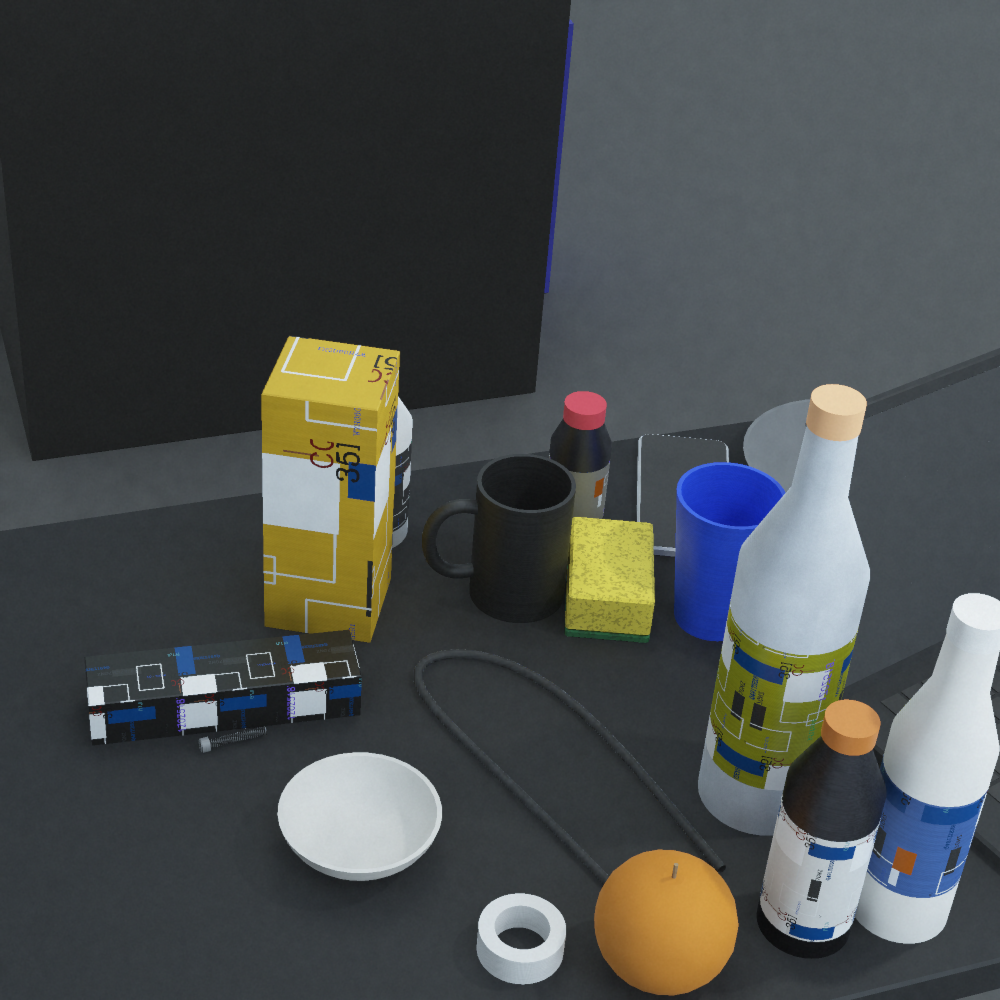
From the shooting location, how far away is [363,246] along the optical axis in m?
2.945

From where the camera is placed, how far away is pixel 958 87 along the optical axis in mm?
4360

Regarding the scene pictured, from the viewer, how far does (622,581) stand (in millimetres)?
1304

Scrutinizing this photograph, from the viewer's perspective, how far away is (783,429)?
59.34 inches

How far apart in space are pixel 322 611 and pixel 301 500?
3.66 inches

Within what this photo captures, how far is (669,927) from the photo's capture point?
40.39 inches

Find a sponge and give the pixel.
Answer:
(610, 580)

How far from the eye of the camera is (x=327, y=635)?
1.242 meters

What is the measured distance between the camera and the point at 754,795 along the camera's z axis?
115.4cm

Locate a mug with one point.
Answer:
(513, 539)

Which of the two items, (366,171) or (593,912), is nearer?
(593,912)

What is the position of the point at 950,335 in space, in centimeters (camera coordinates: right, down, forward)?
(82.8, -30.2, 347.5)

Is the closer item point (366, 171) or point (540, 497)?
point (540, 497)

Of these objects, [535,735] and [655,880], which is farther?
[535,735]

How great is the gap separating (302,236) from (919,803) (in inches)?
79.18

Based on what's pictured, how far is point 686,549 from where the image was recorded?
1278 mm

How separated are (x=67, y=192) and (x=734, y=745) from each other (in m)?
1.859

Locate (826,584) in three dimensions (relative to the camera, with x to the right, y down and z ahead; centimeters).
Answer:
(18.3, 4.7, 105.9)

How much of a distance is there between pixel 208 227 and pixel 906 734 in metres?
1.989
